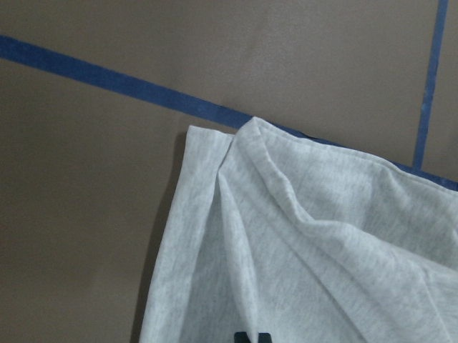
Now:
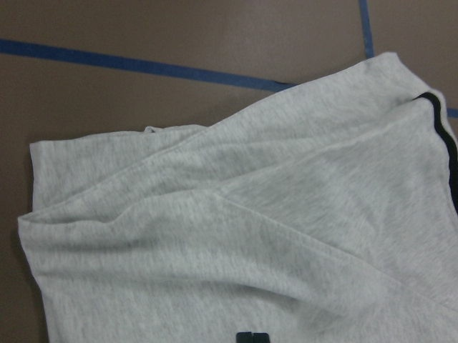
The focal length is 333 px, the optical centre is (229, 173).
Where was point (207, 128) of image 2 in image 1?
moved
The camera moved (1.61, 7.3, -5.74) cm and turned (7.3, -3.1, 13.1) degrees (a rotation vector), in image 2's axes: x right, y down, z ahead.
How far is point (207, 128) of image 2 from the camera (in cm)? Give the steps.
Same point in image 1: it moved, so can't triangulate
Estimated depth ≈ 23.1 cm
